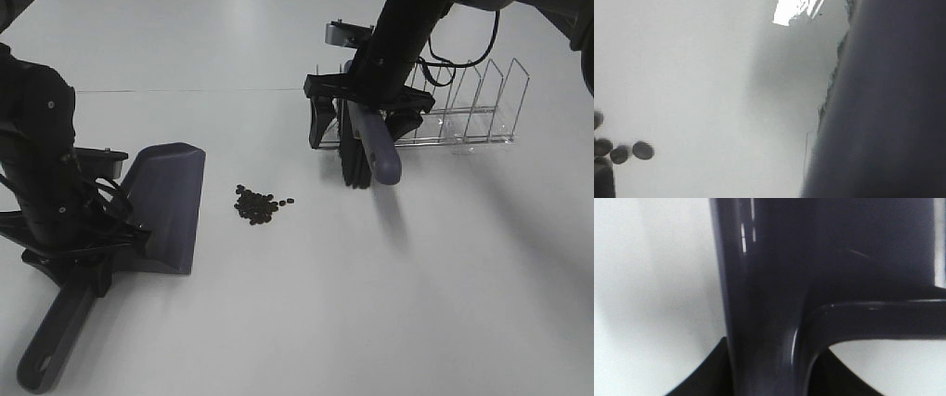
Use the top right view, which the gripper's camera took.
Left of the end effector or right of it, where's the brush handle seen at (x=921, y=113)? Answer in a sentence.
Horizontally, the brush handle seen at (x=921, y=113) is offset from the gripper to the right.
